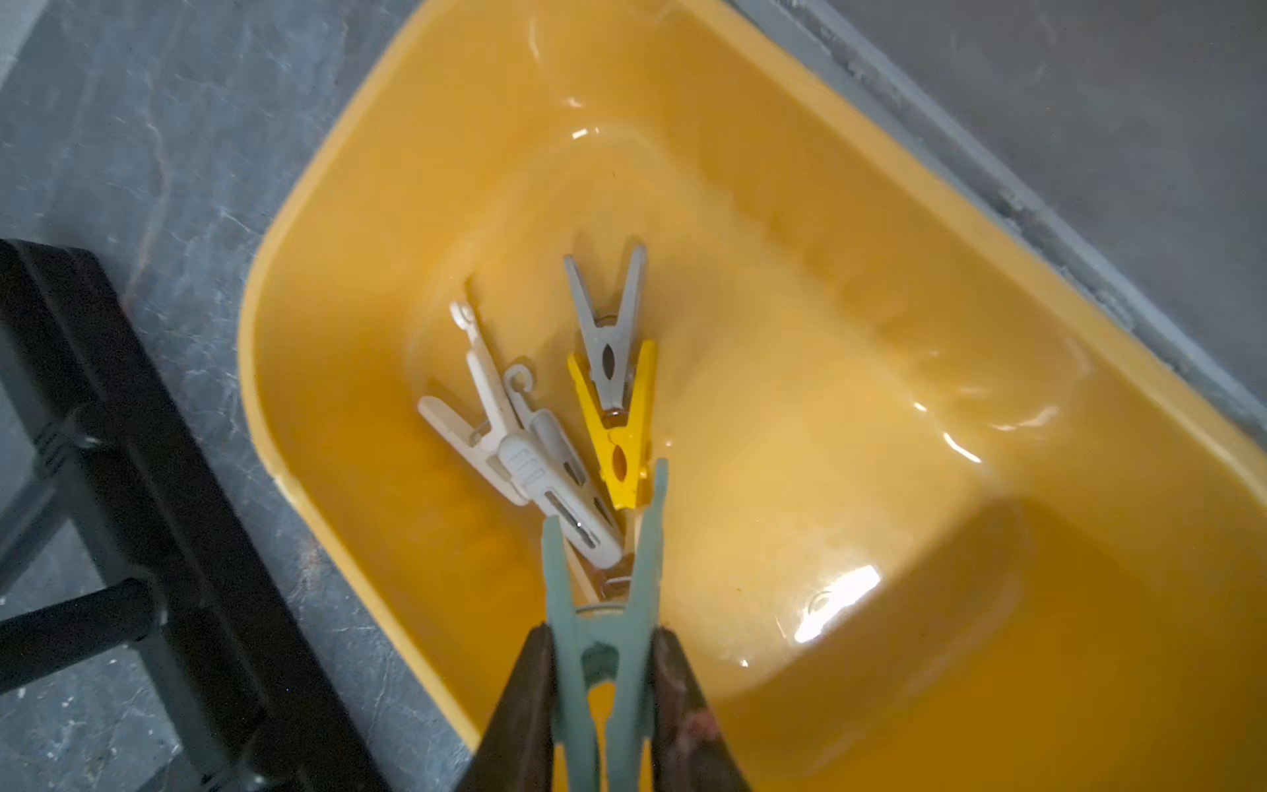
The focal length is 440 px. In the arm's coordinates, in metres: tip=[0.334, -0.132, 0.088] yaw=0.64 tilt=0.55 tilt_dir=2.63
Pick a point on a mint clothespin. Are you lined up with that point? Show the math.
Mint clothespin: at (639, 627)
Where the gripper would land: (613, 649)
Error right in the image ≈ 0.006 m
Error up in the image ≈ 0.006 m
Image right, in the arm's axes = (cos(yaw), sin(yaw)) = (cos(0.64), sin(0.64)) = (0.802, 0.597)
Image up, in the arm's axes = (-sin(yaw), cos(yaw)) = (-0.597, 0.802)
Move = error right · image right + error up · image up = 0.006 · (0.802, 0.597) + 0.006 · (-0.597, 0.802) = (0.001, 0.008) m
Goal = tip + move = (0.334, -0.132) + (0.001, 0.008) = (0.335, -0.124) m
Length of the move = √(0.001² + 0.008²) = 0.008 m
Lined up (within 0.02 m)? 0.008 < 0.02, so yes
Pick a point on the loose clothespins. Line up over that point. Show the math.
Loose clothespins: at (612, 411)
Where the gripper would land: (613, 649)
Error right in the image ≈ -0.016 m
Error up in the image ≈ 0.048 m
Image right, in the arm's axes = (cos(yaw), sin(yaw)) = (cos(0.64), sin(0.64)) = (0.802, 0.597)
Image up, in the arm's axes = (-sin(yaw), cos(yaw)) = (-0.597, 0.802)
Move = error right · image right + error up · image up = -0.016 · (0.802, 0.597) + 0.048 · (-0.597, 0.802) = (-0.041, 0.029) m
Goal = tip + move = (0.334, -0.132) + (-0.041, 0.029) = (0.293, -0.103) m
Length of the move = √((-0.041)² + 0.029²) = 0.050 m
Lined up to begin with (within 0.02 m)? 0.050 ≥ 0.02, so no
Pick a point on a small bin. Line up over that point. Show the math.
Small bin: at (294, 288)
Where the gripper would land: (613, 649)
Error right in the image ≈ -0.109 m
Error up in the image ≈ 0.084 m
Image right, in the arm's axes = (cos(yaw), sin(yaw)) = (cos(0.64), sin(0.64)) = (0.802, 0.597)
Image up, in the arm's axes = (-sin(yaw), cos(yaw)) = (-0.597, 0.802)
Move = error right · image right + error up · image up = -0.109 · (0.802, 0.597) + 0.084 · (-0.597, 0.802) = (-0.138, 0.002) m
Goal = tip + move = (0.334, -0.132) + (-0.138, 0.002) = (0.196, -0.130) m
Length of the move = √((-0.138)² + 0.002²) = 0.138 m
Lined up to begin with (within 0.02 m)? 0.138 ≥ 0.02, so no
